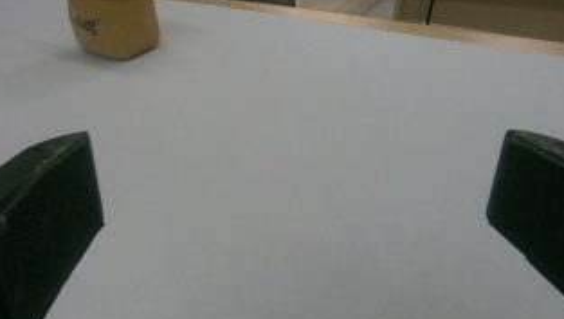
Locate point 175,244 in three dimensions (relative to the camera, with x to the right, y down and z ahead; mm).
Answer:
(-52, 41, 190)

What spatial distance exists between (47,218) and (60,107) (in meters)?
0.268

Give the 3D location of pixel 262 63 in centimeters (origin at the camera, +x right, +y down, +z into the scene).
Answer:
(-1.8, -8.8, 35.8)

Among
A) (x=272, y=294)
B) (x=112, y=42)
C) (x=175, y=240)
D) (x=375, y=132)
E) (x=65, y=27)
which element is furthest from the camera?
(x=65, y=27)

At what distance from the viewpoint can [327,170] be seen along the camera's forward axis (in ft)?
0.770

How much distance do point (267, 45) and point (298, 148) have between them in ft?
0.587

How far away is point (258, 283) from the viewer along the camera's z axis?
17.2 cm

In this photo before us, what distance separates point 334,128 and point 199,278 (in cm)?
14.1

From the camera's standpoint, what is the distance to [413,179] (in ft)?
0.745

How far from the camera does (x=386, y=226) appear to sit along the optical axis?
199mm

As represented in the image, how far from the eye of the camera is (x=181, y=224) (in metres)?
0.201

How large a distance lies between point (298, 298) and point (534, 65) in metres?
0.313

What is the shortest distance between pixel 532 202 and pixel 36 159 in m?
0.096

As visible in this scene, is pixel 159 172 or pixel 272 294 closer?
pixel 272 294

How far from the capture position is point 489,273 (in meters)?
0.176

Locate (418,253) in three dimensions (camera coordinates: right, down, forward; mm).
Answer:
(64, 44, 185)

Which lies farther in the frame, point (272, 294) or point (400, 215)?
point (400, 215)

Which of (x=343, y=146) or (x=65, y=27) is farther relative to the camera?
(x=65, y=27)

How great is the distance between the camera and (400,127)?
0.892 ft

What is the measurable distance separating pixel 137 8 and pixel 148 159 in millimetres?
178

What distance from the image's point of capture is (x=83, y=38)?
1.180 ft

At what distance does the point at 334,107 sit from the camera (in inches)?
11.57

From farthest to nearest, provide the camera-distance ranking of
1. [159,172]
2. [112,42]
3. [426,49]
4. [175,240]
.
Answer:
[426,49]
[112,42]
[159,172]
[175,240]
